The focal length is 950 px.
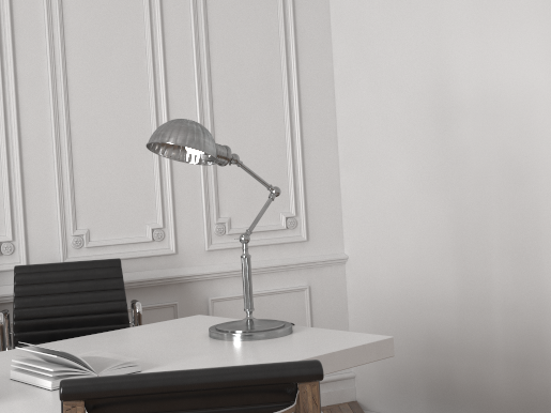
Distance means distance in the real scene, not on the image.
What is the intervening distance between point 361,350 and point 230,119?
2.28 m

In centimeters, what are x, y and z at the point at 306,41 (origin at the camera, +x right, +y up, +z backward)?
(16, 88, -507)

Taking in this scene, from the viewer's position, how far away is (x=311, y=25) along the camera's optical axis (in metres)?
5.08

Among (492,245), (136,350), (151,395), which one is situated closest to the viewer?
(151,395)

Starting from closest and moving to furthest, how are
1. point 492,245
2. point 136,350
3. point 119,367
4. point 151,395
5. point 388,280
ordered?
point 151,395 → point 119,367 → point 136,350 → point 492,245 → point 388,280

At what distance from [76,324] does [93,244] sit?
53cm

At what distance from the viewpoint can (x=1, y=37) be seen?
426 centimetres

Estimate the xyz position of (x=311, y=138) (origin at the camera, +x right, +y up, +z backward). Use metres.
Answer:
(0.19, 0.36, -5.08)

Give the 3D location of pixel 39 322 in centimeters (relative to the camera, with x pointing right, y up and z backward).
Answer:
(-102, -50, -403)

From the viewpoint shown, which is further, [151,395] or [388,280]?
[388,280]

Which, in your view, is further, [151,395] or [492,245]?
[492,245]

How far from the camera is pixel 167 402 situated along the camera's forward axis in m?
1.72

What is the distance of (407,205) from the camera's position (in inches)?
192

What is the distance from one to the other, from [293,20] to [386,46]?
1.68 ft

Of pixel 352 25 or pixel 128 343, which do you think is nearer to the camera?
pixel 128 343

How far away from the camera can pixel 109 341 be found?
9.93ft

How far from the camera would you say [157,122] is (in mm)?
4644

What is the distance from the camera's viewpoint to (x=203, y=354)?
8.98 feet

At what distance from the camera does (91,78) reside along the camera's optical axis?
447 centimetres

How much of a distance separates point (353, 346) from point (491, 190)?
6.49 ft

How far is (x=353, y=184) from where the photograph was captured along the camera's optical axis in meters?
5.10

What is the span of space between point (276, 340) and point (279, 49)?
2.41 metres

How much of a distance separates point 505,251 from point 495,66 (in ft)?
2.80
